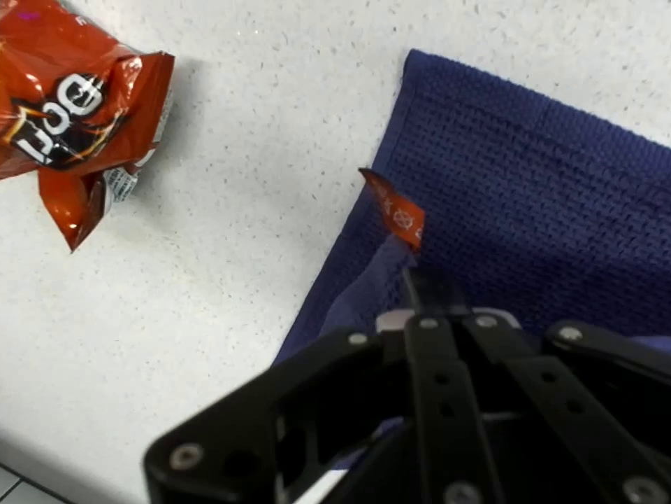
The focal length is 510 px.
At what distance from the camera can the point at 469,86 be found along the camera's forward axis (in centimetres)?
23.2

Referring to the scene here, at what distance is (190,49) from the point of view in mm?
279

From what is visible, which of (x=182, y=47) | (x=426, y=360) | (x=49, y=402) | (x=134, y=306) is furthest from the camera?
(x=49, y=402)

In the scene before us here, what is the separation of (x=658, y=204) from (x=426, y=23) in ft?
0.425

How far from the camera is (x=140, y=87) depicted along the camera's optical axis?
251 mm

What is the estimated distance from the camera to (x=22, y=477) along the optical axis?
0.620 meters

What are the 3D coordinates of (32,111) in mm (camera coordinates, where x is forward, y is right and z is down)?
(252, -150, -69)

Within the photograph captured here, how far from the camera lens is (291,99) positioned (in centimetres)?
27.0

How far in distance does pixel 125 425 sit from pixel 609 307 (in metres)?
0.427

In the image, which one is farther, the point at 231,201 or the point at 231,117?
the point at 231,201

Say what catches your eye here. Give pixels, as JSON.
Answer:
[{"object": "small orange-red tag", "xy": [402, 218]}]

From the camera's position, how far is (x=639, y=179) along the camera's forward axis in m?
0.224

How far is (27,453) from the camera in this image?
589 mm

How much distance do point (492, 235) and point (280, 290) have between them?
14.2 cm

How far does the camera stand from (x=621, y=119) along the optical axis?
21.8 cm

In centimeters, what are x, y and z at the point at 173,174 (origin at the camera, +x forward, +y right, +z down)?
(32.3, -10.3, -4.9)

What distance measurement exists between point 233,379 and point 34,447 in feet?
1.108

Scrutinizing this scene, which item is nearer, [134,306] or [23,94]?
[23,94]
